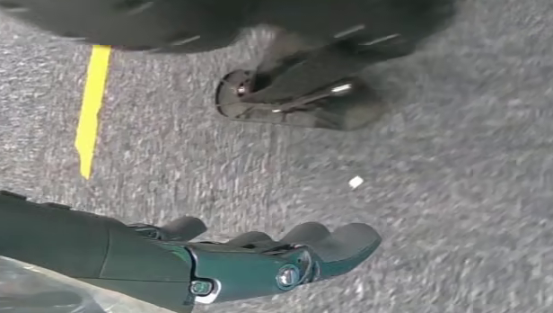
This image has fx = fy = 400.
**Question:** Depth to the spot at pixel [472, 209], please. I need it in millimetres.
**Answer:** 518 millimetres.

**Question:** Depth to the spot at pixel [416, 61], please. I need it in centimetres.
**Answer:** 56.8 centimetres.

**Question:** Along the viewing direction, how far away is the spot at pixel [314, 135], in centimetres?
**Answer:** 57.6 centimetres.

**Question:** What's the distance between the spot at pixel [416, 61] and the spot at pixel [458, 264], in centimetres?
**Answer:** 27.3 centimetres.

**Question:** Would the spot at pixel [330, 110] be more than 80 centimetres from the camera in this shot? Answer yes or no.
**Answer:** No.

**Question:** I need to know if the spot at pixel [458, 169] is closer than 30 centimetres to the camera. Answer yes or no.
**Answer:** No.

